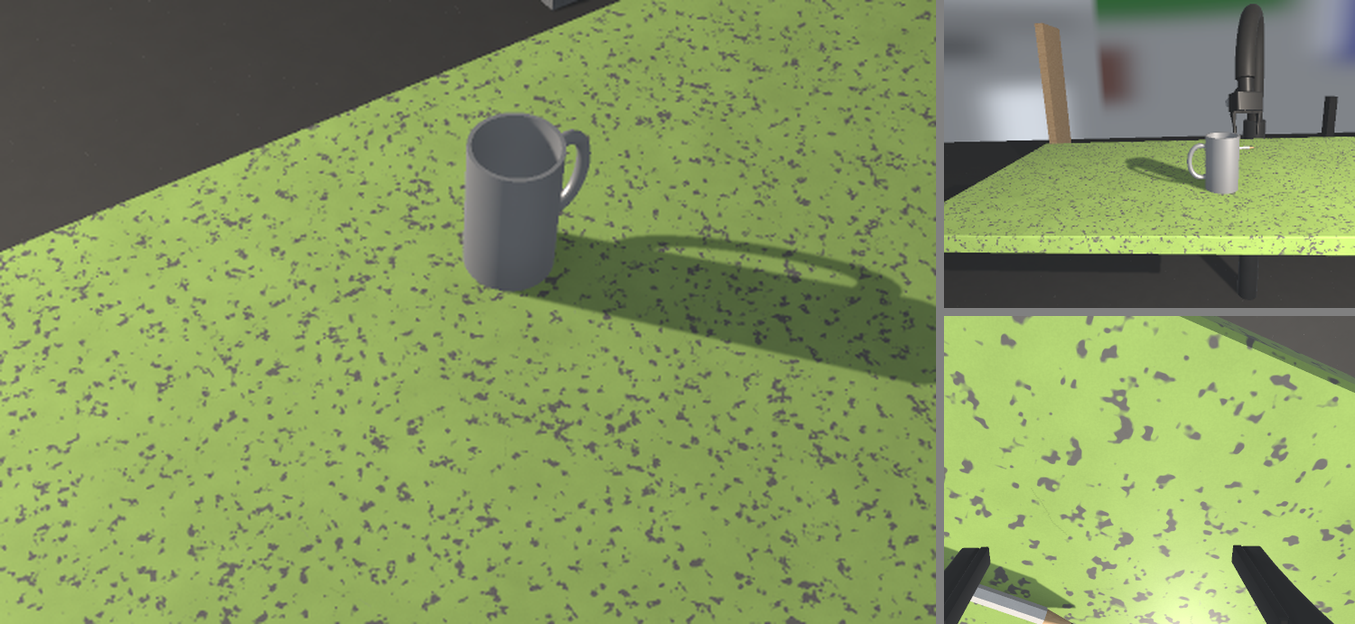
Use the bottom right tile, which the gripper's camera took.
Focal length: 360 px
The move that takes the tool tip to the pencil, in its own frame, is 5.6 centimeters left, 4.3 centimeters down and 3.6 centimeters forward.
